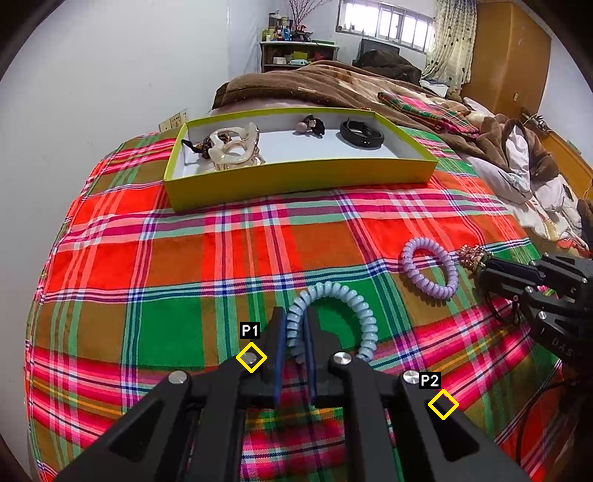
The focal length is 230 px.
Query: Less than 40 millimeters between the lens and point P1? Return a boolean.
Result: false
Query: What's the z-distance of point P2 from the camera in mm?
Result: 48 millimeters
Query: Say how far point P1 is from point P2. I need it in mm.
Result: 70 millimeters
